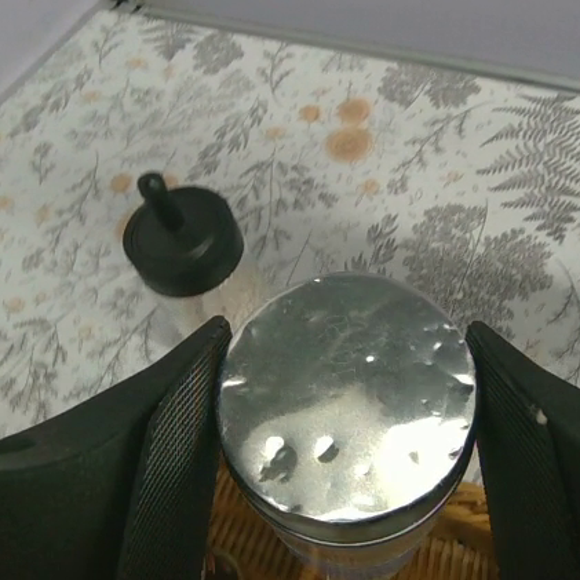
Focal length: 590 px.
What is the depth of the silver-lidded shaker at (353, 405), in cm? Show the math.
Physical span ≈ 5.6 cm
Endpoints: (270, 524), (427, 301)
Span in pixels = √((427 − 270)² + (524 − 301)²) = 273 px
Distance = focal length × physical span / span in pixels = 590 × 5.6 / 273 = 12.1 cm
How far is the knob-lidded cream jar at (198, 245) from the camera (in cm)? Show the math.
Physical span ≈ 5.7 cm
Endpoints: (141, 275), (238, 226)
Span in pixels = √((238 − 141)² + (275 − 226)²) = 109 px
Distance = focal length × physical span / span in pixels = 590 × 5.7 / 109 = 30.9 cm
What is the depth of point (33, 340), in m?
0.421
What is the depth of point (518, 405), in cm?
9.9
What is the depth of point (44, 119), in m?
0.562
